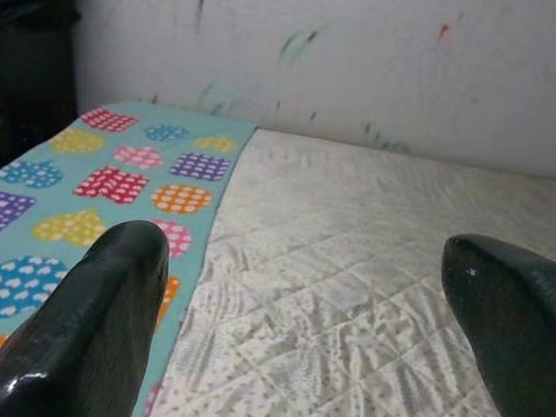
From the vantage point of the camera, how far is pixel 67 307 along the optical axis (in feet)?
0.212

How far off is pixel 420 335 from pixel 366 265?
18.2 centimetres

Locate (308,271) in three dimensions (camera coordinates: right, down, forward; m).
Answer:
(0.054, 0.114, 0.776)

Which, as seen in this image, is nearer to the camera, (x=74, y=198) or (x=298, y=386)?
(x=298, y=386)

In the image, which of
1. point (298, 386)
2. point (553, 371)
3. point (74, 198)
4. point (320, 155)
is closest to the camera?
point (553, 371)

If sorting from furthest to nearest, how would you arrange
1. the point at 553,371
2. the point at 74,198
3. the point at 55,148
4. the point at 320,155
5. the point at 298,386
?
the point at 320,155 → the point at 55,148 → the point at 74,198 → the point at 298,386 → the point at 553,371

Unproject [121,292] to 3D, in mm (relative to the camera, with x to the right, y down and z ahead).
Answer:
(-26, 14, 71)

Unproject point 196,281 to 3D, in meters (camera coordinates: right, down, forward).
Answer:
(-0.133, 0.121, 0.704)

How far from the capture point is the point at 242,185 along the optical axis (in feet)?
3.391

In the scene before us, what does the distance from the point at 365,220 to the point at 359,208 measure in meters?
0.055

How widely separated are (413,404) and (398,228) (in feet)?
1.549

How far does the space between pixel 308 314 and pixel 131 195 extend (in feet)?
1.523

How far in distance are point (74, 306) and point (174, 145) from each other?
3.703ft

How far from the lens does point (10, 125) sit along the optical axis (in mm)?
1135

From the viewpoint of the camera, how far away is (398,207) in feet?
3.473

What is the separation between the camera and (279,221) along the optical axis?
0.918 metres

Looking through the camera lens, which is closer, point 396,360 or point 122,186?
point 396,360

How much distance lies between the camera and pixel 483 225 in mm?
1043

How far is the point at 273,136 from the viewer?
1355 mm

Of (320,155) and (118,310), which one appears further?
(320,155)

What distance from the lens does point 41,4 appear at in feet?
3.375

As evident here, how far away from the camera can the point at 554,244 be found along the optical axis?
1.015 m

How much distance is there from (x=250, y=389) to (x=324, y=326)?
0.166 meters
